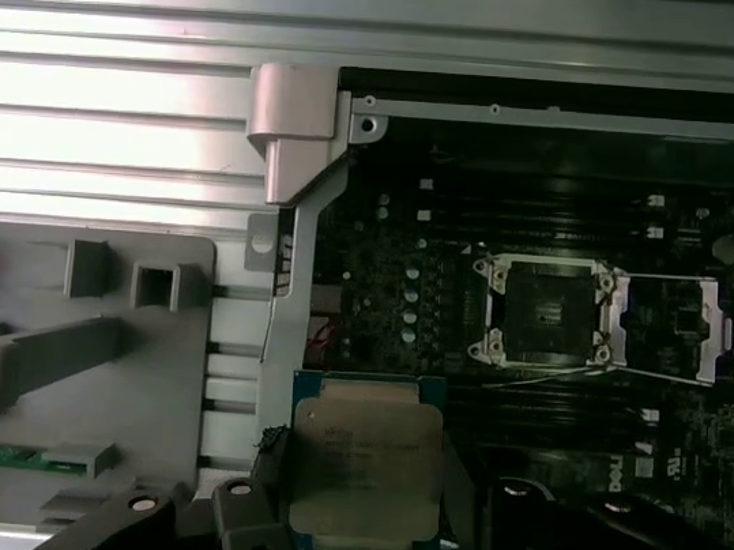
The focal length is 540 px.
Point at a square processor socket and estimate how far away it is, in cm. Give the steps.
Location: (546, 298)
Endpoints: (488, 309), (601, 313)
Apparent size = √((601 − 488)² + (313 − 309)²) = 113 px
True size ≈ 7.3 cm
Distance from the camera = focal length × true size / apparent size = 540 × 7.3 / 113 = 34.9 cm
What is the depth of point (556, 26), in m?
0.387
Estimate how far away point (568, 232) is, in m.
0.356
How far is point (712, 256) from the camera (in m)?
0.351
